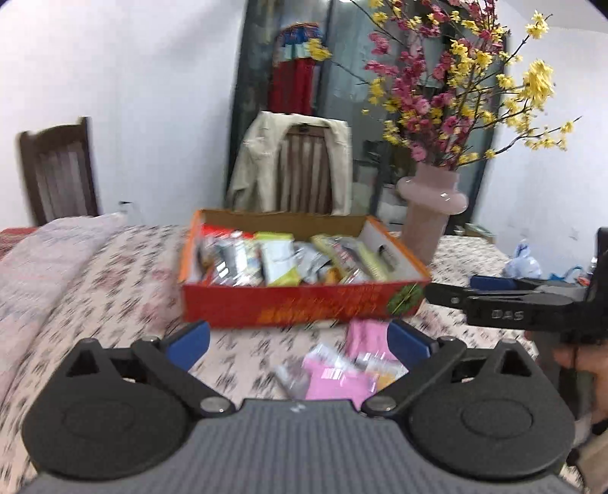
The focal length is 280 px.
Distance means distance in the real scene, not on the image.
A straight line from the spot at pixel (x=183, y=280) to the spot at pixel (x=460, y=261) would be 59.5 cm long.
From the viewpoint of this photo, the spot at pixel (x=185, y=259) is 32.5 cm away.
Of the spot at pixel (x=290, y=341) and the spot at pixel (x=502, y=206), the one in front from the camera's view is the spot at pixel (x=290, y=341).
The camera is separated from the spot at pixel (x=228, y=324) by 32.6 cm.
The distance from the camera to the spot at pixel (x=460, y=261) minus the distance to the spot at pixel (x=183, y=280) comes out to 31.0 cm.
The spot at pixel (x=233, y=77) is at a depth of 149.3 cm.
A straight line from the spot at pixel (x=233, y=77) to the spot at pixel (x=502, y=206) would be 257.7 cm long.
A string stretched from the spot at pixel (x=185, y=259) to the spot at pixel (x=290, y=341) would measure 16.1 cm.
